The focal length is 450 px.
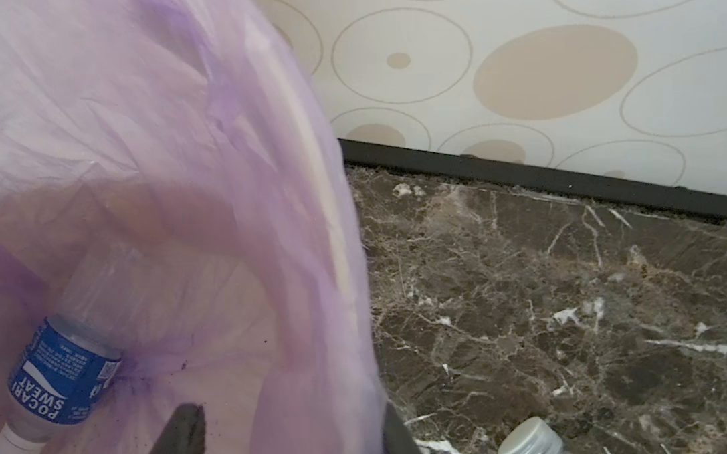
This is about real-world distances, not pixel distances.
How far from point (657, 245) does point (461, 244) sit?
0.164 metres

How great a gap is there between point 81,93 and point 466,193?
0.335m

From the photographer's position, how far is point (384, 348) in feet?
1.249

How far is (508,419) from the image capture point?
0.379 meters

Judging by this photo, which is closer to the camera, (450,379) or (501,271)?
(450,379)

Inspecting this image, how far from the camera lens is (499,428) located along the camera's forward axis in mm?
376

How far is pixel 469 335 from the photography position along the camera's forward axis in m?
0.393

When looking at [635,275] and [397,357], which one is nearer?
[397,357]

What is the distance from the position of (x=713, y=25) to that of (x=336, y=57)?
0.771ft

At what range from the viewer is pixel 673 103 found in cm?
37.9

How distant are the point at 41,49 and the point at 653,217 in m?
0.474

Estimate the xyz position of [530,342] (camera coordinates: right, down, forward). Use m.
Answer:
(0.127, 0.082, 0.398)

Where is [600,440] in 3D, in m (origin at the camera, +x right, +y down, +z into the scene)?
(0.167, 0.143, 0.385)

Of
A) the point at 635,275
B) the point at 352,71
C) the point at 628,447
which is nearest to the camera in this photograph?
the point at 352,71

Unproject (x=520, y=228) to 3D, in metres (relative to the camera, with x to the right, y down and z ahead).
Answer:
(0.131, -0.002, 0.424)

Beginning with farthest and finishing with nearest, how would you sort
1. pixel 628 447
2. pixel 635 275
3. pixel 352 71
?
pixel 635 275, pixel 628 447, pixel 352 71

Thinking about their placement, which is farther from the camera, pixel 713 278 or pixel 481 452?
pixel 713 278

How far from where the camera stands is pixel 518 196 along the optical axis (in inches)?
17.06

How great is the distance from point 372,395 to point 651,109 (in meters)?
0.390

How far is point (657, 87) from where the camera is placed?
362 mm

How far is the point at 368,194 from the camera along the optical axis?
416 mm

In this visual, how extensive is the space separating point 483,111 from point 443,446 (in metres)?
0.251

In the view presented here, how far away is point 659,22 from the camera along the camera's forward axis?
0.304 m
